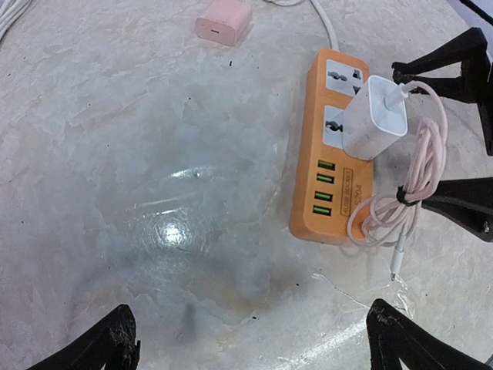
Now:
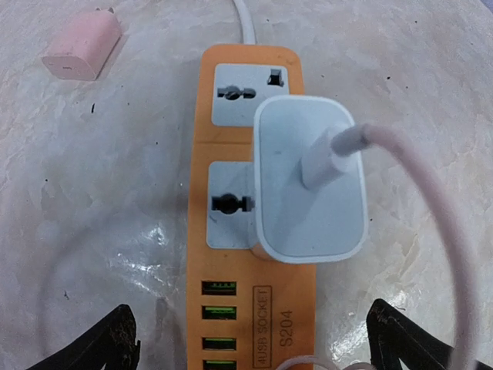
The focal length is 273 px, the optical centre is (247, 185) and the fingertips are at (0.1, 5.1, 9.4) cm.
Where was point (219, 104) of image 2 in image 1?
[329, 79]
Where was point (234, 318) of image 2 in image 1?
[332, 183]
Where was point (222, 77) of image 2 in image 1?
[330, 66]
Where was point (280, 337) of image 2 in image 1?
[355, 199]
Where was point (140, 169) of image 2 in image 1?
[266, 107]
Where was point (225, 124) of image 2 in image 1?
[332, 89]
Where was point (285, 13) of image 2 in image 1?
[354, 39]
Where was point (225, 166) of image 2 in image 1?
[332, 108]
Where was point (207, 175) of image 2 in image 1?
[324, 110]
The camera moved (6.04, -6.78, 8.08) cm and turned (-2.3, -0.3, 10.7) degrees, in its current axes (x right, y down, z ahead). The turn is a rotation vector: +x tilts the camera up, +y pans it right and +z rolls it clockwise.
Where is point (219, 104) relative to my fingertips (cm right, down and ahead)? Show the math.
Match in image 1: (329, 79)
Lens distortion: too large to triangulate
Estimated depth: about 11.4 cm
Right of the camera = (x - centre x) * depth / focal length = (219 - 247) * 11.4 / 273 = -1.2 cm
Down from the camera = (y - centre y) * depth / focal length = (104 - 185) * 11.4 / 273 = -3.4 cm
Offset = (right, down, depth) - fingertips = (-1.2, -3.4, 11.4) - (0.1, 5.1, 9.4) = (-1.3, -8.5, 2.0) cm
Between the fingers? no
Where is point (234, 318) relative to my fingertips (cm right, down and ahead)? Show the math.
Match in image 1: (332, 183)
Lens distortion: too large to triangulate
Estimated depth: about 9.2 cm
Right of the camera: about -0.5 cm
Down from the camera: about 4.9 cm
Offset = (right, down, depth) - fingertips = (-0.5, 4.9, 9.2) - (0.1, 5.1, 9.4) = (-0.6, -0.2, -0.2) cm
Between the fingers? yes
